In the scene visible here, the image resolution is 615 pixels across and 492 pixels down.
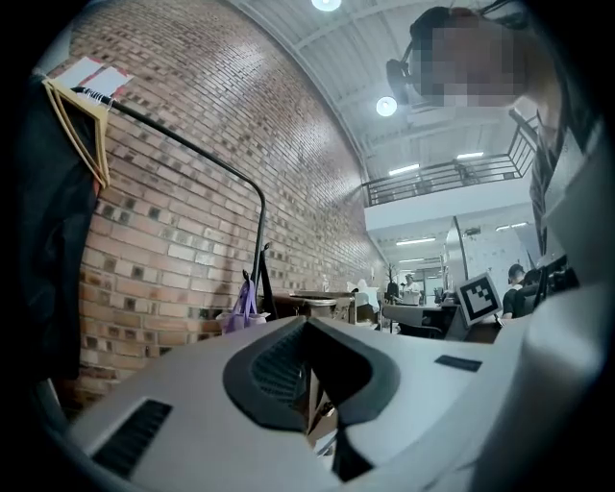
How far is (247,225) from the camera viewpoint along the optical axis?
0.812 m

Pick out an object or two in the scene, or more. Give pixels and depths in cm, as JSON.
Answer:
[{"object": "bag", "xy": [239, 313], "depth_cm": 48.2}]

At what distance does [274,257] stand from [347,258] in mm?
1459

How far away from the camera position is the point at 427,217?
2896 mm

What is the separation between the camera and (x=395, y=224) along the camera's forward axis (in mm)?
3284

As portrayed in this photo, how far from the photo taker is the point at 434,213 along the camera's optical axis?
110.41 inches

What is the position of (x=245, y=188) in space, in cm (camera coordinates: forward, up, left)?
(82.0, 35.0, 38.8)

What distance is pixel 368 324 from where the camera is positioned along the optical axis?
4.009 ft

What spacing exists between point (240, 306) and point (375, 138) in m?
5.791

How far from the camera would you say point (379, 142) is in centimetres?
410.2

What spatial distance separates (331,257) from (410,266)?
512.9 centimetres

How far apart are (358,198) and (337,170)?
1.291 metres

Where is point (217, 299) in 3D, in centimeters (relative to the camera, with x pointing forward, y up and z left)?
(61.4, -26.2, 44.1)

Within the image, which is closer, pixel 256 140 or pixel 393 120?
pixel 256 140

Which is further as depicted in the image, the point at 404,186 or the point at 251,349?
the point at 404,186

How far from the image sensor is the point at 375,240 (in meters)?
4.198

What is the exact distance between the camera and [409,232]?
3.499m
